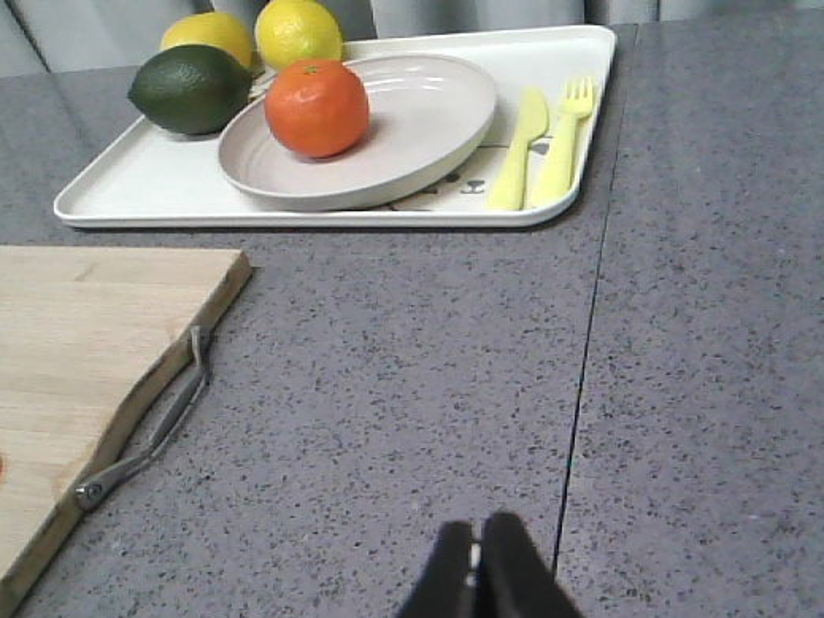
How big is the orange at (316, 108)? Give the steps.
Actual span ≈ 7.0 cm
Edges: (264, 108), (369, 108)
Span in the image = 369 − 264 = 105 px
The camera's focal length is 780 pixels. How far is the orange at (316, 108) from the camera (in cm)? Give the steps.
Distance from the camera = focal length × actual span / span in the image = 780 × 7.0 / 105 = 52.0 cm
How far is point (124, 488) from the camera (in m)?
0.37
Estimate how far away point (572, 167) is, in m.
0.49
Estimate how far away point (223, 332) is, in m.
0.44
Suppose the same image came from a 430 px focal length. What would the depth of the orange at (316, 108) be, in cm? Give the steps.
Distance from the camera = focal length × actual span / span in the image = 430 × 7.0 / 105 = 28.7 cm
